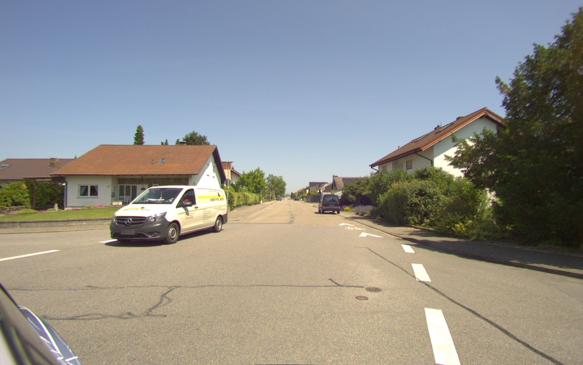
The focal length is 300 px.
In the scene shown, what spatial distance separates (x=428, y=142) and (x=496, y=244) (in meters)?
16.2

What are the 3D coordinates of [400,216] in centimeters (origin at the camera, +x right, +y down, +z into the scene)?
(610, 183, 1631)

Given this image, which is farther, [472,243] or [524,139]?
[524,139]

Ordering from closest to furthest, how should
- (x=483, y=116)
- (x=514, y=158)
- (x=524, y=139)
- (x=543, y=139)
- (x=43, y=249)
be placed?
(x=43, y=249)
(x=543, y=139)
(x=514, y=158)
(x=524, y=139)
(x=483, y=116)

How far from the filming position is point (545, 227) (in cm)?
870

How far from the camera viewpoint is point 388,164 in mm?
33791

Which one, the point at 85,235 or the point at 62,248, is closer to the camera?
the point at 62,248

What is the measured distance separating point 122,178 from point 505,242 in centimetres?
3314

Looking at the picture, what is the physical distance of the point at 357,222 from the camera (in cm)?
1953

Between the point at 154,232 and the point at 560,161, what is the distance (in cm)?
1181

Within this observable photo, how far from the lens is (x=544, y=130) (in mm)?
9333

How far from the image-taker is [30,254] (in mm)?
7768

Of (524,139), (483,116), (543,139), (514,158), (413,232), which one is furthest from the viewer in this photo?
(483,116)

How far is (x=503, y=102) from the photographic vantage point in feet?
37.4

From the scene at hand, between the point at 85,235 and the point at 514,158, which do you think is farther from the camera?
the point at 85,235

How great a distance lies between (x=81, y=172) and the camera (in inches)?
1202

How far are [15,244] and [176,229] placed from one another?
16.1 feet

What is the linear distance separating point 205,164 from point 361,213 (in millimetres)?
17080

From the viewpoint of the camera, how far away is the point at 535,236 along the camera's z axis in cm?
880

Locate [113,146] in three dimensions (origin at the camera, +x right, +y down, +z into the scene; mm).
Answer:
(-21622, -4229, 37835)

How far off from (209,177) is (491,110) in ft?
97.5

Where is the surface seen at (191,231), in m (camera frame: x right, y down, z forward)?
(-3.31, 1.69, 10.53)

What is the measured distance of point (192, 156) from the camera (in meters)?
34.6
